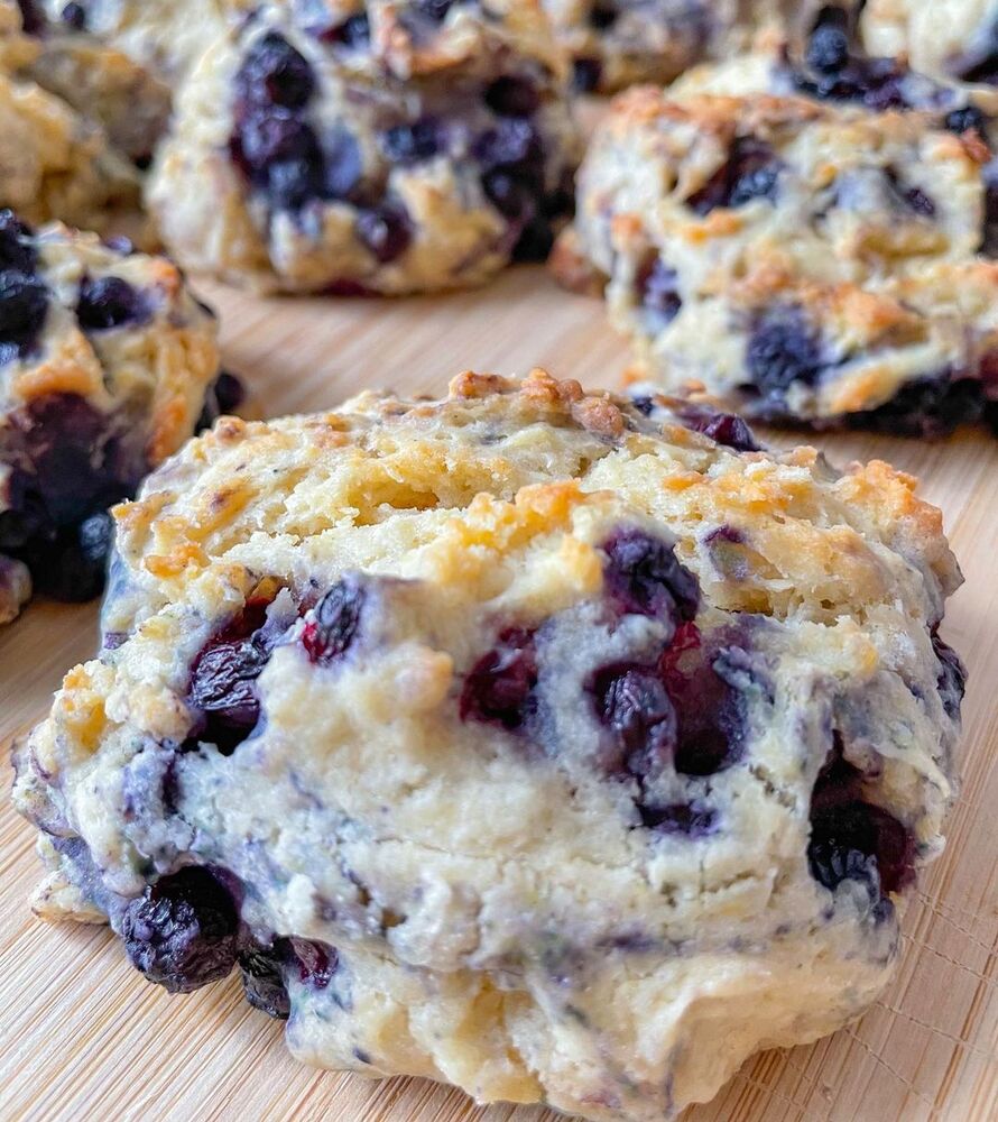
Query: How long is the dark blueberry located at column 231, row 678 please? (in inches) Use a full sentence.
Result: The span of the dark blueberry located at column 231, row 678 along its longest direction is 0.5 in.
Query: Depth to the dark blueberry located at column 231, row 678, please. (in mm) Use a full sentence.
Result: Looking through the camera, the dark blueberry located at column 231, row 678 is about 163 mm away.
